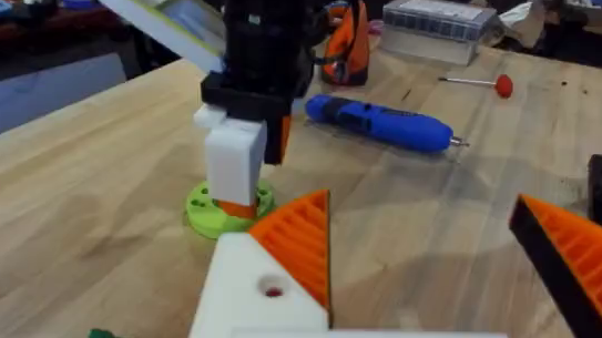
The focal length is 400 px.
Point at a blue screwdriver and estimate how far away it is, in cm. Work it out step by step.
Pixel: (414, 131)
Opposite edges: (306, 107), (466, 143)
Size in pixels = √((466 - 306)² + (143 - 107)²) = 164 px
Real size ≈ 22.7 cm
Distance from the camera = focal length × real size / size in pixels = 400 × 22.7 / 164 = 55.4 cm
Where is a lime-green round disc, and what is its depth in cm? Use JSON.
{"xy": [212, 223], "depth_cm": 38.5}
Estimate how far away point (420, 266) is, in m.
0.378
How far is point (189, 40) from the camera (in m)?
0.287
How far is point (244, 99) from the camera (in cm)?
28.2
